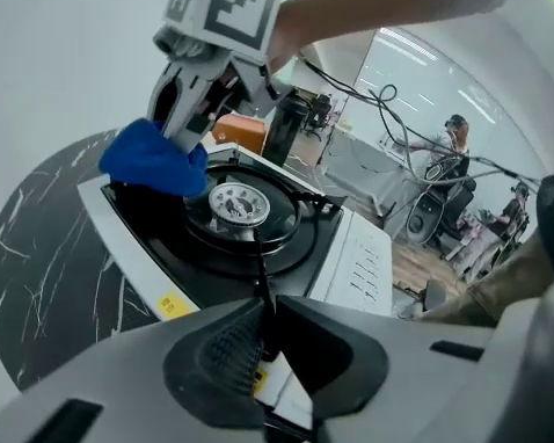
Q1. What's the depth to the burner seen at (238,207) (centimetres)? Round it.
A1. 19 centimetres or so.

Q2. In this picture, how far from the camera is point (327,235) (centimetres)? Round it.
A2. 19 centimetres.

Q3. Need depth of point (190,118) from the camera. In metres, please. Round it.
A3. Its depth is about 0.12 metres.

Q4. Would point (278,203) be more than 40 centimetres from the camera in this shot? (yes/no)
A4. no

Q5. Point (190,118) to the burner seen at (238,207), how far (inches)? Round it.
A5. About 4 inches.

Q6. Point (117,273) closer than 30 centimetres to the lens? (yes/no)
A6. yes

